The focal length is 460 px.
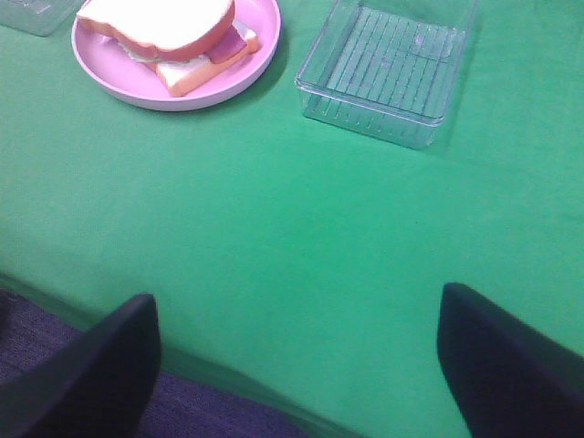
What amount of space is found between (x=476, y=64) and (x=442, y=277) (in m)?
0.24

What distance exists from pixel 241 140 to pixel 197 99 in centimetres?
5.3

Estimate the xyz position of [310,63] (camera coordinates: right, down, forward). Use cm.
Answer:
(1.7, -13.0, 42.6)

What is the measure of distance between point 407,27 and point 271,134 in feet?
0.67

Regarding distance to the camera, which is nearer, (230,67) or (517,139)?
(517,139)

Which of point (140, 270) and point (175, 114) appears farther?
point (175, 114)

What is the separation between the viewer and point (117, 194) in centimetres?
39.8

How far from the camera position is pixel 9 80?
1.526 ft

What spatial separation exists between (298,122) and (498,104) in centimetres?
19.3

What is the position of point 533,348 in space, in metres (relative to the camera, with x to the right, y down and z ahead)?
(0.045, 0.027, 0.086)

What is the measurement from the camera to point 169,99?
41.2cm

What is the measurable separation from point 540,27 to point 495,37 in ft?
0.17

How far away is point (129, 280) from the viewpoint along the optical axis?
360mm

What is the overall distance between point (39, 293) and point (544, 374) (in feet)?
1.25

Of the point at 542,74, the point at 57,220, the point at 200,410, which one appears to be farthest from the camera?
the point at 200,410

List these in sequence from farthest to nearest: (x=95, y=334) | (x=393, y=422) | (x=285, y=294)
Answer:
(x=285, y=294)
(x=393, y=422)
(x=95, y=334)

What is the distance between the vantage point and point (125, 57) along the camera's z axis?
1.517ft

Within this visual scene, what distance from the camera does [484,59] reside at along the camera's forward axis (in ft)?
1.55

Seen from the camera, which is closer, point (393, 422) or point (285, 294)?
point (393, 422)

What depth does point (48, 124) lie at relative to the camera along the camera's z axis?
437mm

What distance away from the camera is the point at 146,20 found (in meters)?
0.43

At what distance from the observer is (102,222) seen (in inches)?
15.17

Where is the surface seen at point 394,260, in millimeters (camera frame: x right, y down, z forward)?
(82, 46, 365)
